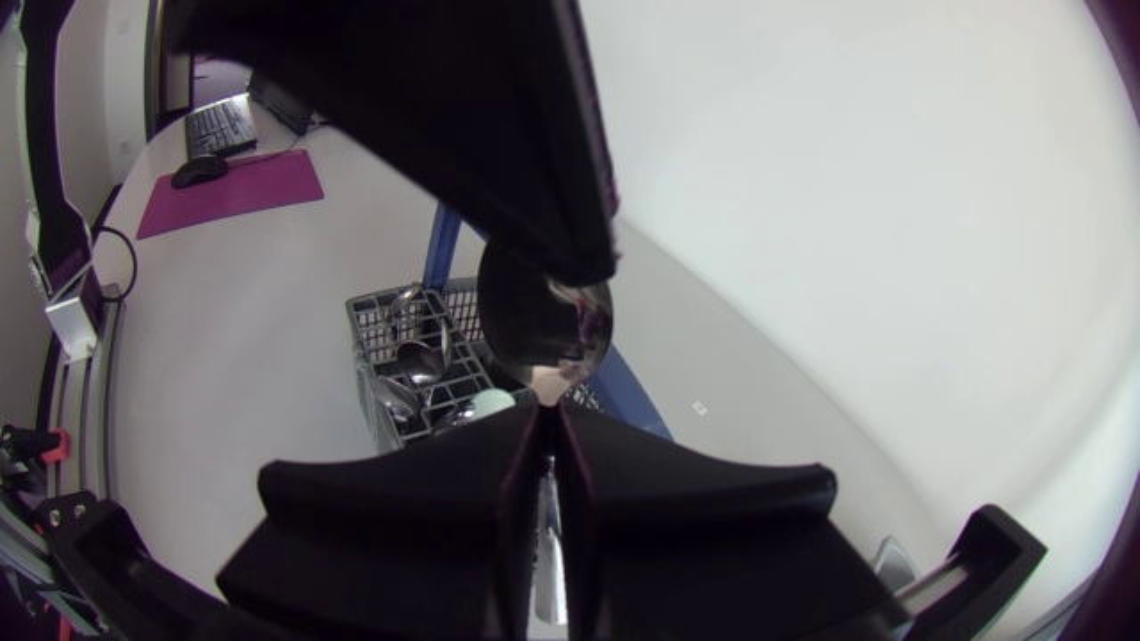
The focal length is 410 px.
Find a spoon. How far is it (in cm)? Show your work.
Position in the image: (547, 319)
Edges: (479, 307), (602, 355)
Size in the image = sqrt((602 - 479)^2 + (355 - 307)^2) = 132 px
Actual size ≈ 3.6 cm
Distance from the camera = focal length * actual size / size in the image = 410 * 3.6 / 132 = 11.2 cm
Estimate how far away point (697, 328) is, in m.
0.594
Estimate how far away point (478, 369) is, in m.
0.259
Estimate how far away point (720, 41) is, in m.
0.573
